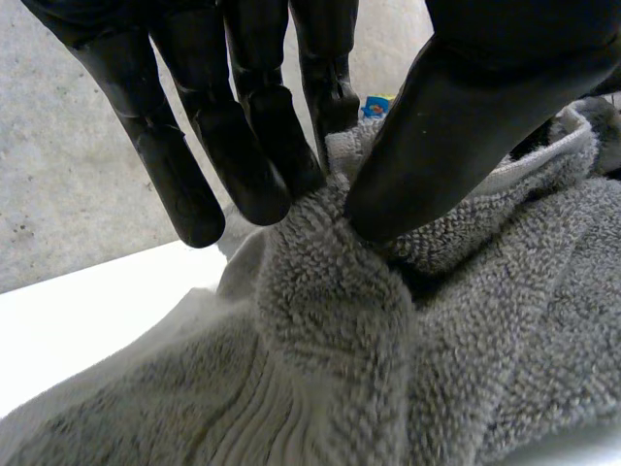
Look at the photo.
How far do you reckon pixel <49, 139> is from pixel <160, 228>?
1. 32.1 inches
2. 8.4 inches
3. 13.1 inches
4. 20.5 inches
2. 8.4 inches

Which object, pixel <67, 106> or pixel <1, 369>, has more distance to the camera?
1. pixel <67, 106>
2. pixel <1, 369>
1. pixel <67, 106>

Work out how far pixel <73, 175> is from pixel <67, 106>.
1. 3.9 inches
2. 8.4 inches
1. 3.9 inches

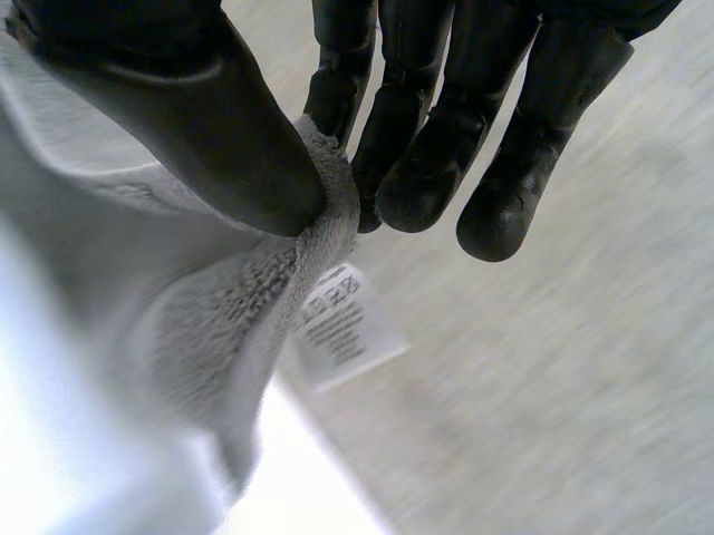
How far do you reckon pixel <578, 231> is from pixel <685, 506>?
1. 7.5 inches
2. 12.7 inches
2. 12.7 inches

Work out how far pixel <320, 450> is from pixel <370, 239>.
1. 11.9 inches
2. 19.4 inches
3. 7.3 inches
1. 11.9 inches

